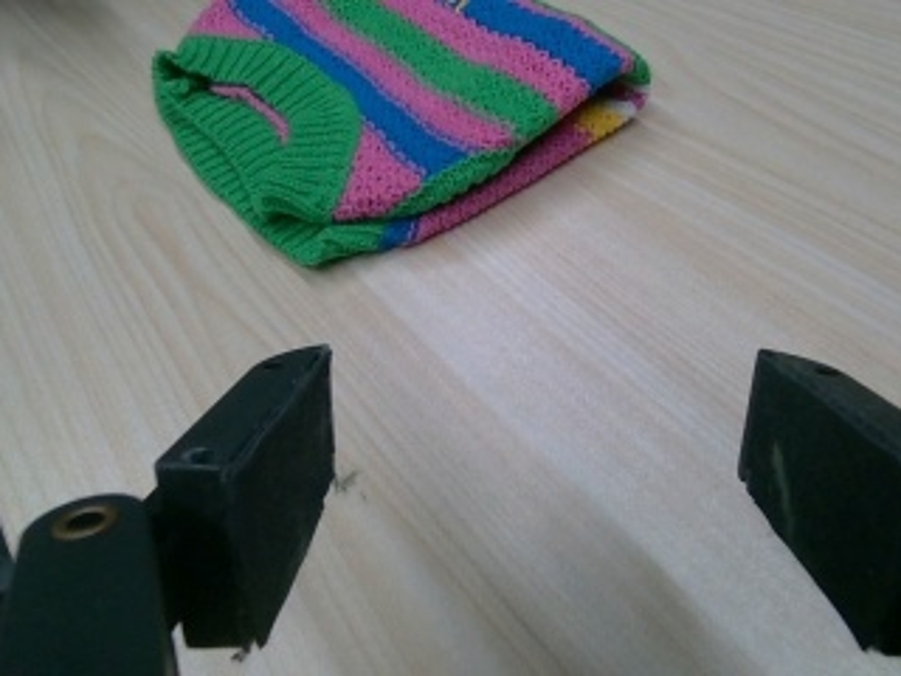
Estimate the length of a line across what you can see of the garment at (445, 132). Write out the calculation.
True span ~ 16.0 cm
Edges: (173, 132), (612, 132)
Apparent span = 612 - 173 = 439 px
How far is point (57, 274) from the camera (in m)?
0.192
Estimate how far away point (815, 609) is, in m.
0.120
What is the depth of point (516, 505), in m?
0.137
